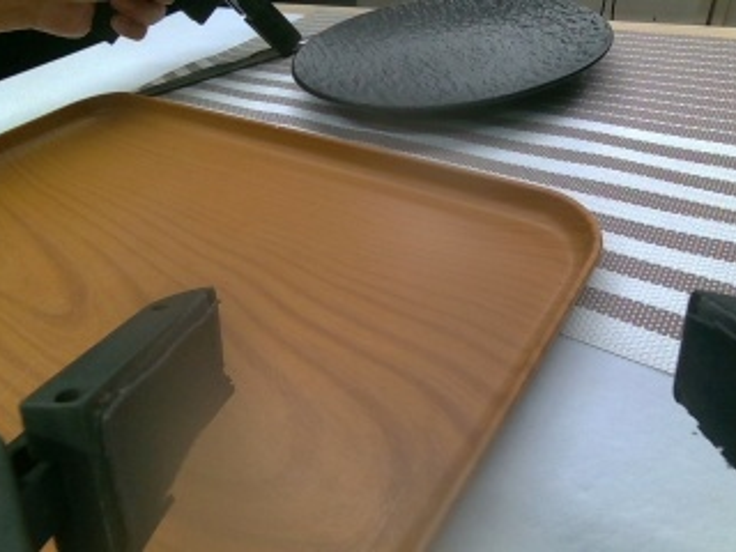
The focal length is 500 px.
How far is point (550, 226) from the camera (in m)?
0.201
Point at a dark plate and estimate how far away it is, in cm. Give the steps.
Location: (456, 51)
Endpoints: (293, 56), (601, 56)
Size in the image = 601 - 293 = 308 px
True size ~ 19.8 cm
Depth = focal length * true size / size in the image = 500 * 19.8 / 308 = 32.1 cm
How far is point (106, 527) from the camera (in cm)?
6.3
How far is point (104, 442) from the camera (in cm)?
6.1
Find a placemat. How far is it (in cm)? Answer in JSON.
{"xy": [707, 150], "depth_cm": 23.6}
